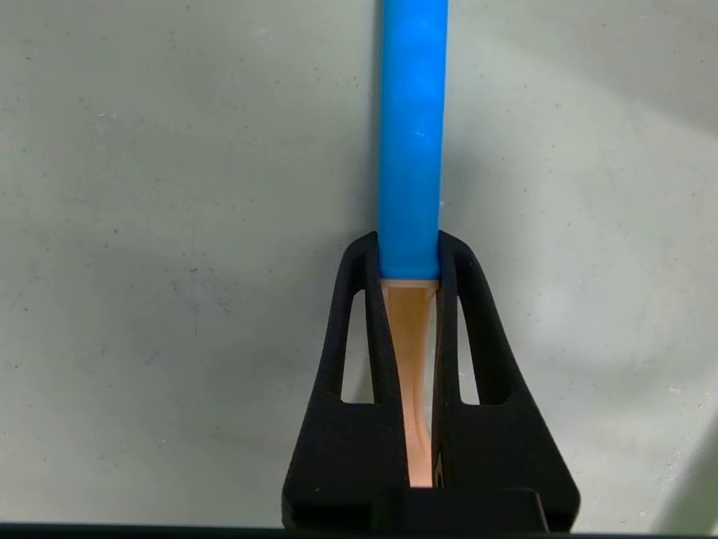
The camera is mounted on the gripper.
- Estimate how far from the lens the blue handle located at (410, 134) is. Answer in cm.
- 10.1 cm
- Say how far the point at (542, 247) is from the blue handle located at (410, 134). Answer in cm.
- 4.4 cm
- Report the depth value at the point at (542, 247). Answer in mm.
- 117 mm
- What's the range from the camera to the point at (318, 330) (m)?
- 0.117 m
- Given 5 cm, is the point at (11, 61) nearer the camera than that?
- Nope
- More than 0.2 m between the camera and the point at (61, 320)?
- Nope
